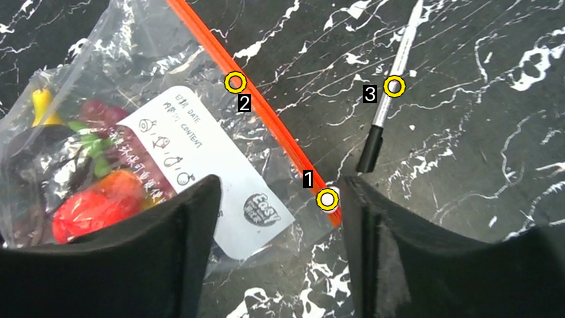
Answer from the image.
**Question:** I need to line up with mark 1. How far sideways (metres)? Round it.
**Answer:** right 0.03 meters

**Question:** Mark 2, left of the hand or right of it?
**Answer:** left

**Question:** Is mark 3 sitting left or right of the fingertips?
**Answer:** right

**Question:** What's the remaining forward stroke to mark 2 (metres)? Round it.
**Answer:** 0.11 meters

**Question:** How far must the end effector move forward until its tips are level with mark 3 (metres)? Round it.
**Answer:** 0.13 meters

